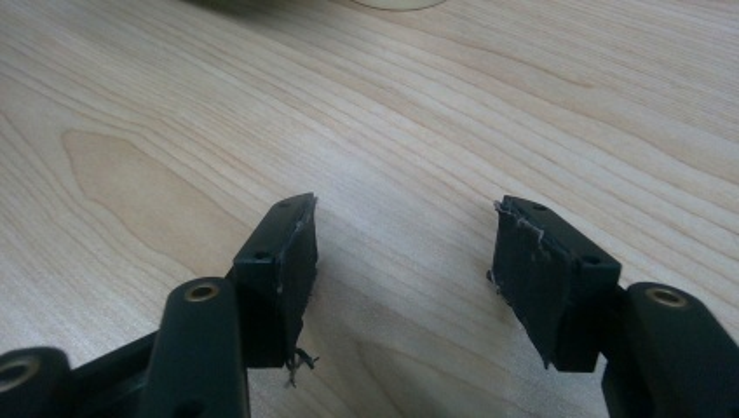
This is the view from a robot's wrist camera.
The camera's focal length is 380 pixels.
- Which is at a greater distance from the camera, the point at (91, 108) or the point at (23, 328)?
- the point at (91, 108)
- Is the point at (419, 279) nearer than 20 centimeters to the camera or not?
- yes
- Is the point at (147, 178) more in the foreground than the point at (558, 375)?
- no
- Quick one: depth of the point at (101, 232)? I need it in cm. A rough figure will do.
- 11 centimeters
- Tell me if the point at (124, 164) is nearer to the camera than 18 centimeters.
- yes
